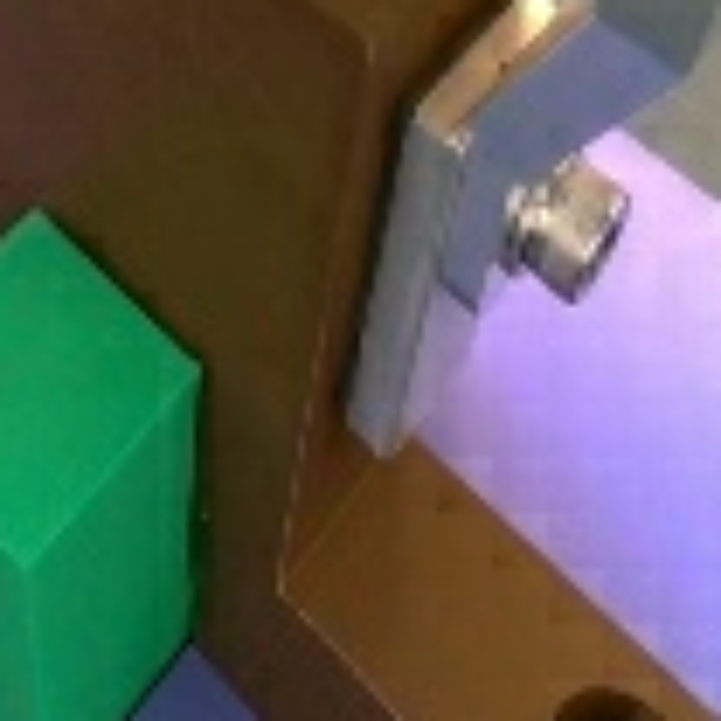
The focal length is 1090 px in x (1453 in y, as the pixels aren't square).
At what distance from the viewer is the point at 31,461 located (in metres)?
0.123

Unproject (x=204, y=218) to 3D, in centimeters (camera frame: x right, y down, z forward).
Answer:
(-1.8, -1.2, 12.7)

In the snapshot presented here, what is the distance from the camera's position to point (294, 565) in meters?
0.156

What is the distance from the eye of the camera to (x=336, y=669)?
15.4 centimetres

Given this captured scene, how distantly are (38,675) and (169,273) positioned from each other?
4.2cm

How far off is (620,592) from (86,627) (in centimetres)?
9.8

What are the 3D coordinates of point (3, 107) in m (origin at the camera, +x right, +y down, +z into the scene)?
(-0.049, -0.026, 0.145)

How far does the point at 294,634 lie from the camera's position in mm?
157

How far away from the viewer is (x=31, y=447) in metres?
0.123

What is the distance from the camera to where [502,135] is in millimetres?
110

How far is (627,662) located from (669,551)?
1.65 inches

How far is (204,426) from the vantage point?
14.6cm

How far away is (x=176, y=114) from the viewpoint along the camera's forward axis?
4.82 inches

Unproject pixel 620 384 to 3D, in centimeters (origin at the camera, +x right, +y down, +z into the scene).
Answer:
(4.7, 0.4, 21.8)

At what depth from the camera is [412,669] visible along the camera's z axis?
6.08 inches

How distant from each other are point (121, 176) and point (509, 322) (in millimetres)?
105

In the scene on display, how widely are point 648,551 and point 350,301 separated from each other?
94 millimetres
